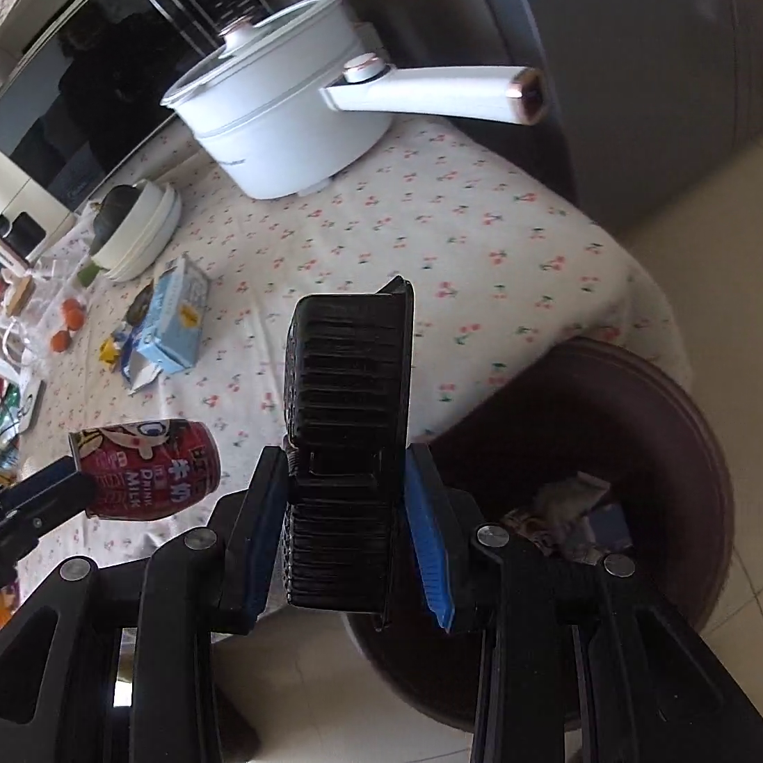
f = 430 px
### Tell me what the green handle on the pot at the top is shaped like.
The pot's handle is not green; it is a long, straight white handle with a copper-coloured end.

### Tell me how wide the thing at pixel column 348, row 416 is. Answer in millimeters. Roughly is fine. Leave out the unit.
34

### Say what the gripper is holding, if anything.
The gripper is holding a black, ribbed plastic tray or container between its blue-padded fingers.

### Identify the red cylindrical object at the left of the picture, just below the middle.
It is a red drink can with a cartoon face and the words "Drink Milk" on it.

